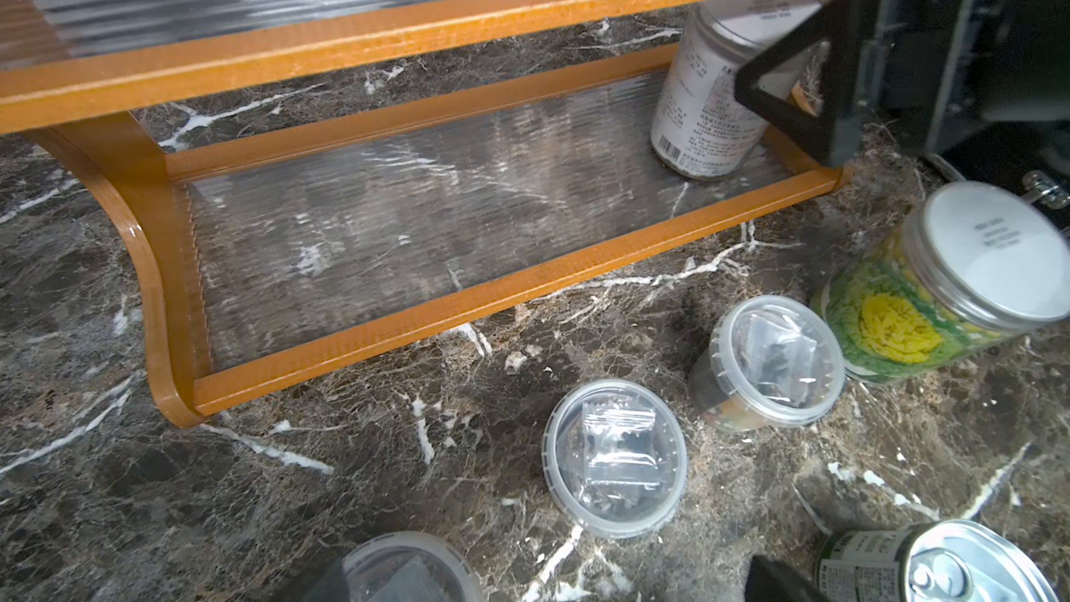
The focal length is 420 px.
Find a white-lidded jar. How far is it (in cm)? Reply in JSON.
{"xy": [766, 377], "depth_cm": 22.5}
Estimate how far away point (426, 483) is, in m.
0.245
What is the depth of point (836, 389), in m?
0.217
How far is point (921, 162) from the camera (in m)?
0.395
